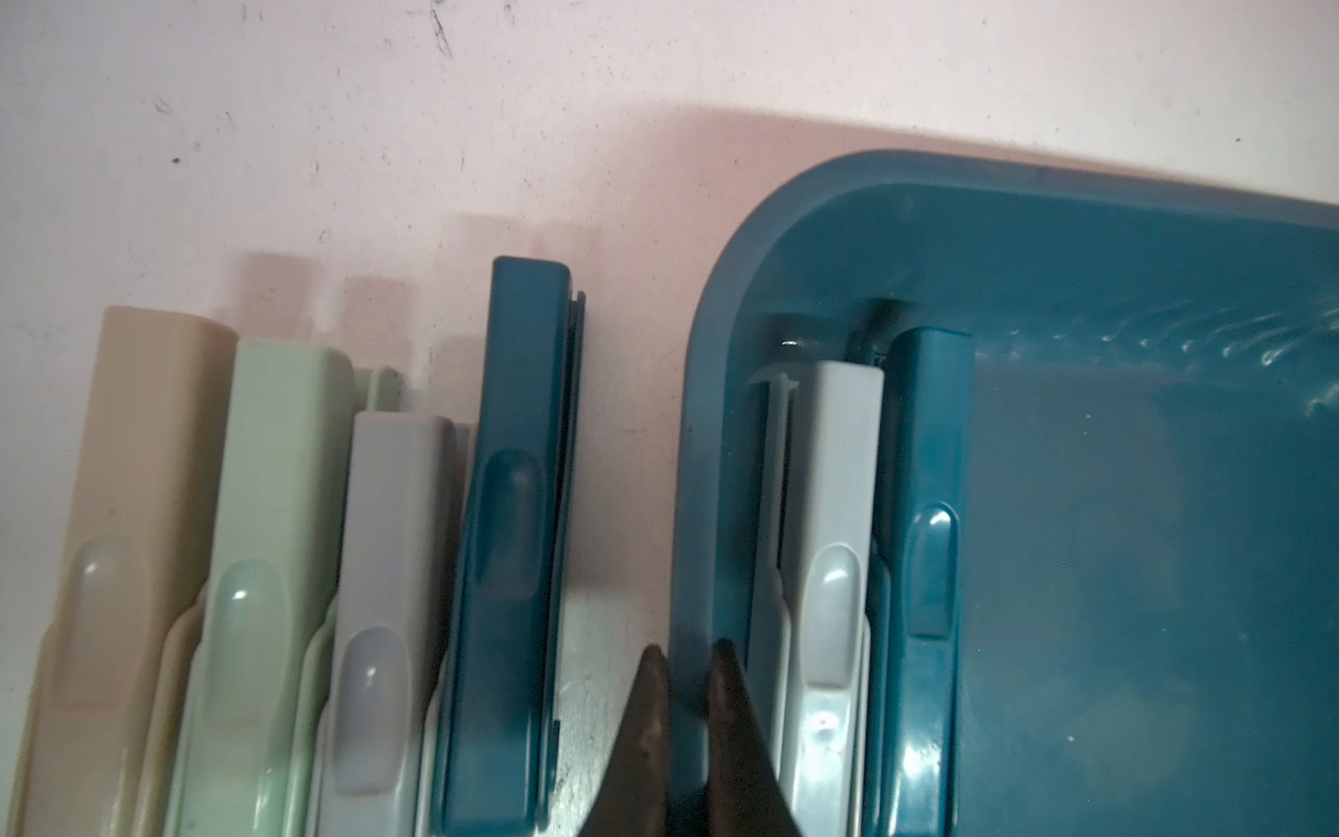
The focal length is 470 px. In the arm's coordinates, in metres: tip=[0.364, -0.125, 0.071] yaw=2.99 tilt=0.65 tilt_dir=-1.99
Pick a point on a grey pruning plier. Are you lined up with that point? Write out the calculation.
Grey pruning plier: at (833, 552)
Spot straight below the gripper: (634, 608)
Gap right in the picture ≈ 0.053 m
Gap up in the picture ≈ 0.020 m
Picture right, in the arm's axes = (cos(yaw), sin(yaw)) = (cos(2.99), sin(2.99)) = (-0.989, 0.151)
Picture up, in the arm's axes = (-sin(yaw), cos(yaw)) = (-0.151, -0.989)
Move = gap right * picture right + gap up * picture up = 0.053 * (-0.989, 0.151) + 0.020 * (-0.151, -0.989) = (-0.055, -0.012) m
Target = tip + move = (0.364, -0.125) + (-0.055, -0.012) = (0.309, -0.137) m
Distance to move = sqrt((-0.055)^2 + (-0.012)^2) = 0.056 m
Lined up (within 0.02 m)? 0.056 >= 0.02, so no
